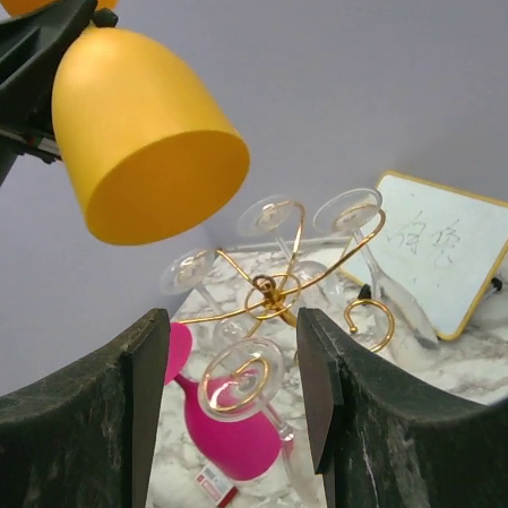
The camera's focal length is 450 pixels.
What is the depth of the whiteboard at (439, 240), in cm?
71.4
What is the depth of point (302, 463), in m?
0.628
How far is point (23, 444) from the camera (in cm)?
5.1
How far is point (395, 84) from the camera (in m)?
0.712
